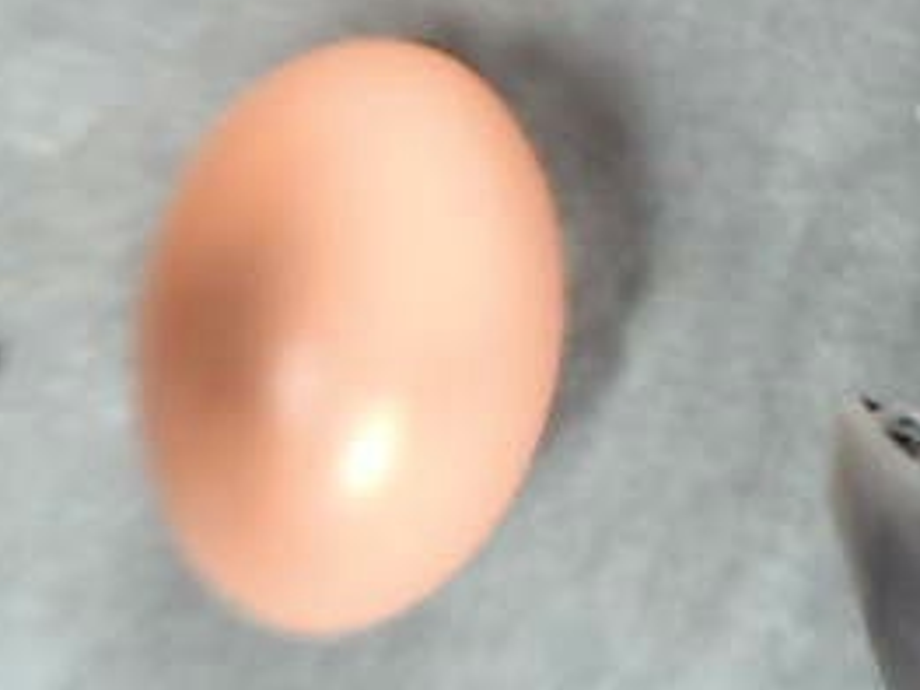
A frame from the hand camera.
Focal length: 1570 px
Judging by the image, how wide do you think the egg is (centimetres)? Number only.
4.1
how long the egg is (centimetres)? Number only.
5.8
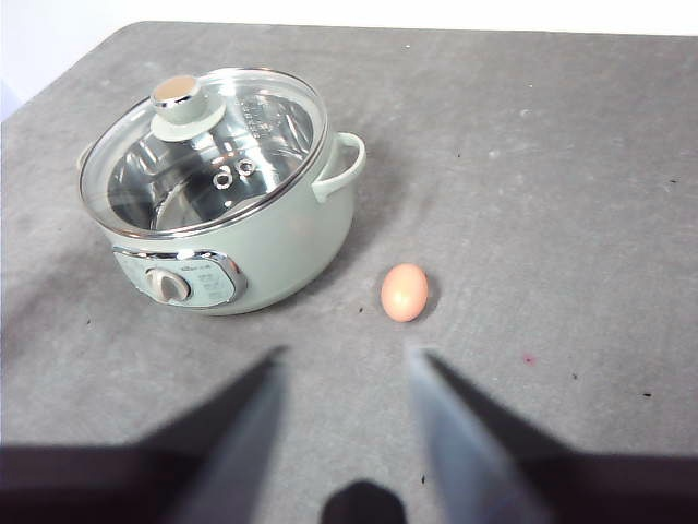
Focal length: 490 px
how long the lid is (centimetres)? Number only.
23.3
